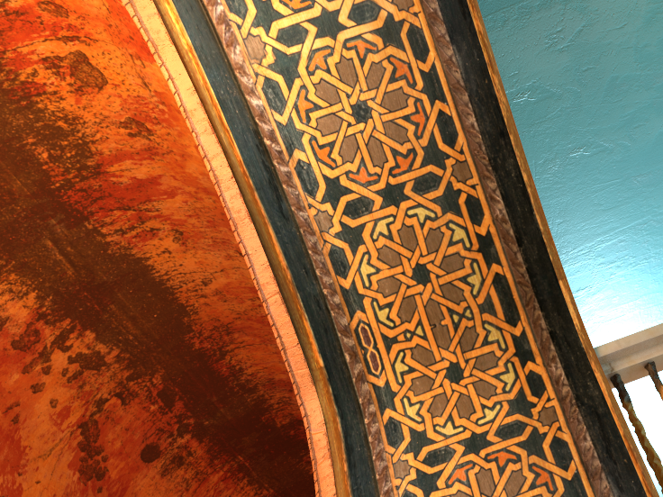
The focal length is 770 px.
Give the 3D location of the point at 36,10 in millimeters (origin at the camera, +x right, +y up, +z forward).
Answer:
(-1325, 1076, 4201)

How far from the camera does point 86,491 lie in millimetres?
5336

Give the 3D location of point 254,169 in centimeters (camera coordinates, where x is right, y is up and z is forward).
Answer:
(-30, 31, 334)

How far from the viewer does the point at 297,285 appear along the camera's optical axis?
3.36m

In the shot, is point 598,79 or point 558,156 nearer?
point 598,79

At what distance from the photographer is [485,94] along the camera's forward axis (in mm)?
3179

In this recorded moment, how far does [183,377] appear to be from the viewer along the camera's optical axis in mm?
5791

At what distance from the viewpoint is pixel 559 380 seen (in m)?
2.93

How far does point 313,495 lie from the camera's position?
701cm

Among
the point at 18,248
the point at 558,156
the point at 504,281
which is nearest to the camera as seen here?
the point at 504,281

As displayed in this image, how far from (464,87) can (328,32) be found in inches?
22.1

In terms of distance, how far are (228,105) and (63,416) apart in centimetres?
279

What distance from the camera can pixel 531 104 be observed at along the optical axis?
12.5 ft

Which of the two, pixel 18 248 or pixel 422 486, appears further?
pixel 18 248

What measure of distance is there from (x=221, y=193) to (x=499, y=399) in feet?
4.63

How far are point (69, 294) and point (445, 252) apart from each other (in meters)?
2.75

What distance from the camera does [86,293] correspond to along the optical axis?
5188 mm

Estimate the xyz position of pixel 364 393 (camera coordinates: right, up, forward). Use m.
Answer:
(0.13, -0.60, 3.22)

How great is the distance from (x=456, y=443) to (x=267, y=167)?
4.46 ft

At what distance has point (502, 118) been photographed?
3182mm

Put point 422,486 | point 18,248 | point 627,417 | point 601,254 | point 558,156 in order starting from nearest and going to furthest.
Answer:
1. point 422,486
2. point 558,156
3. point 601,254
4. point 18,248
5. point 627,417

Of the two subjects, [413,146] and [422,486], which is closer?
[422,486]

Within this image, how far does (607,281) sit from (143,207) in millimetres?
2816
